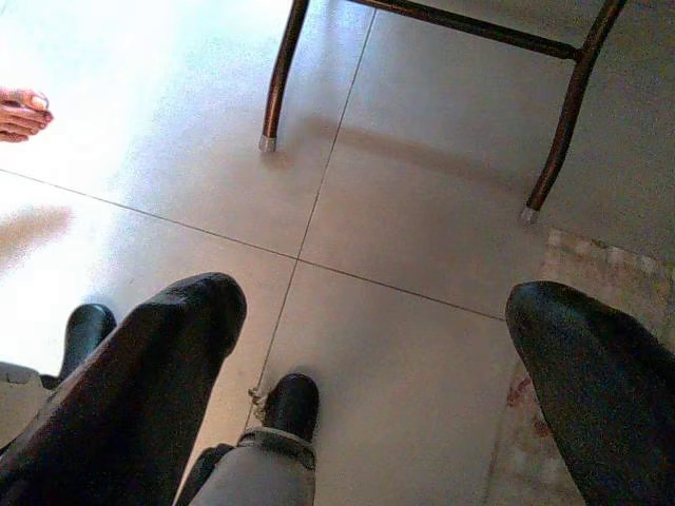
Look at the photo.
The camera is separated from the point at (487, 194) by 65 cm.
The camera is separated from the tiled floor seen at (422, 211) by 65 cm.
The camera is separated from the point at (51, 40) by 67 cm.
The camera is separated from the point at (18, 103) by 53 cm.
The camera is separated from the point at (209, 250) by 63 cm.
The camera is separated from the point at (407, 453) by 60 cm.
